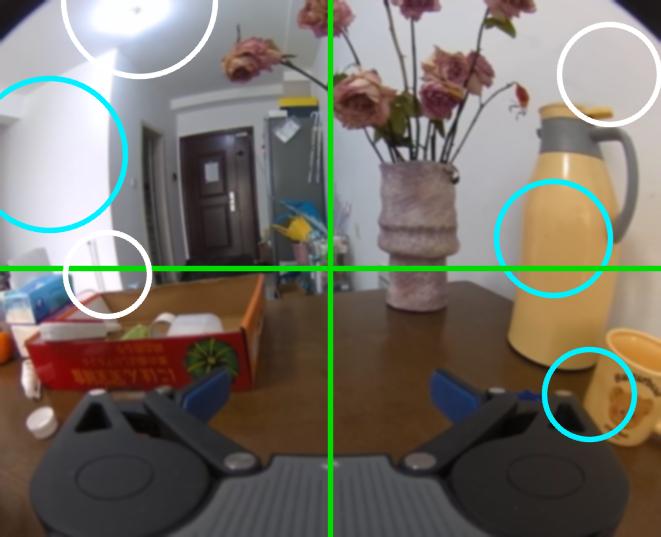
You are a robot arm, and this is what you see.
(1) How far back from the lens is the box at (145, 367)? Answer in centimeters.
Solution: about 28.4 cm
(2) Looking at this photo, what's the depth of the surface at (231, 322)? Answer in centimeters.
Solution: about 49.0 cm
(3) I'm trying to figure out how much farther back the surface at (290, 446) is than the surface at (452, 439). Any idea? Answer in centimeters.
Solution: about 16.9 cm
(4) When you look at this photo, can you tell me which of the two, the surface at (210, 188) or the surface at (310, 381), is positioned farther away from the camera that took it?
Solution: the surface at (210, 188)
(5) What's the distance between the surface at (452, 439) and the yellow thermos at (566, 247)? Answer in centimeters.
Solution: about 31.2 cm
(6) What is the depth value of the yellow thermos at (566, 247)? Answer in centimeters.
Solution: about 26.0 cm
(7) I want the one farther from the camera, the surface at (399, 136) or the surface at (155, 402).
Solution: the surface at (399, 136)
